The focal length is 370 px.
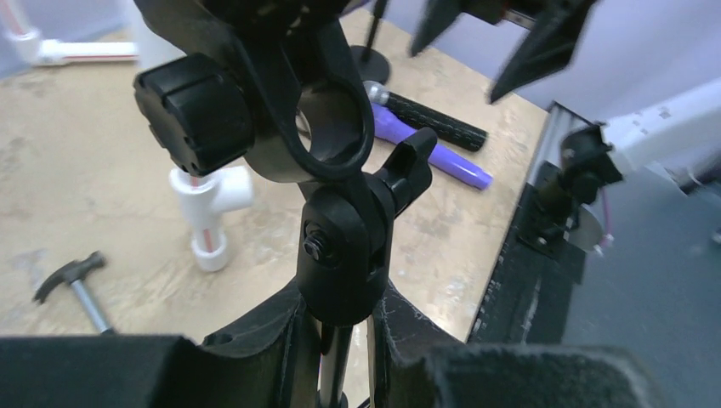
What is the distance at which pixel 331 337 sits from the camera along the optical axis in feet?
0.330

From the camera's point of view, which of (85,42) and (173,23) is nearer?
(173,23)

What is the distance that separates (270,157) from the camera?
7.6 centimetres

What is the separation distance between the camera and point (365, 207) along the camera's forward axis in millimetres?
83

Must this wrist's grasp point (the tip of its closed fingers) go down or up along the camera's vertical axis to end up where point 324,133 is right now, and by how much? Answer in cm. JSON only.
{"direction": "up", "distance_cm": 4.1}

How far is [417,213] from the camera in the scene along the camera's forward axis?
0.538 meters

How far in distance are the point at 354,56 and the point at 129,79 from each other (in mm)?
371

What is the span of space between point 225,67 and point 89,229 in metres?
0.451

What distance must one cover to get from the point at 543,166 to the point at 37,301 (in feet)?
2.378

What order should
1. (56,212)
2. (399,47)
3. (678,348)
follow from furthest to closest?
1. (399,47)
2. (678,348)
3. (56,212)

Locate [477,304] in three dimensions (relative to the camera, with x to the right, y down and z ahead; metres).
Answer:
(0.146, 0.128, 0.480)

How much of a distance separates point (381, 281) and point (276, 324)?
2.7 centimetres

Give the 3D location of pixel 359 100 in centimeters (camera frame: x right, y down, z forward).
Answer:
(-0.2, -2.3, 7.8)

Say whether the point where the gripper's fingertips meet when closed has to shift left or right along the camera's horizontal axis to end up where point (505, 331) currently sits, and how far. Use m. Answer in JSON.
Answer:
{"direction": "right", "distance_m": 0.186}

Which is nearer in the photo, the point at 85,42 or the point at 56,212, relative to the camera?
the point at 56,212

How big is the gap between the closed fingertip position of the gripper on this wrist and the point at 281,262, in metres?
0.316

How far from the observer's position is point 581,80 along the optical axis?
73.2 centimetres

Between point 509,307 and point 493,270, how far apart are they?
0.179ft

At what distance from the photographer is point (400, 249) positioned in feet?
1.631

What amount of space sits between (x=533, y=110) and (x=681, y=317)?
0.446 metres

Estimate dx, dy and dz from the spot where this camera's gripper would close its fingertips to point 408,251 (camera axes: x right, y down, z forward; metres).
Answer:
(0.065, 0.036, 0.350)

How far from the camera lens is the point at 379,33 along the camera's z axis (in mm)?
774

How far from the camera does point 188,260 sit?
420 mm

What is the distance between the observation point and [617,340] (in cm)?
49.5

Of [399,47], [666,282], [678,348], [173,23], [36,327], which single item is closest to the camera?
[173,23]

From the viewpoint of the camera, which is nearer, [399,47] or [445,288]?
[445,288]

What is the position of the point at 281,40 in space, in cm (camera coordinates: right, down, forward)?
(-1.6, -3.1, 6.8)
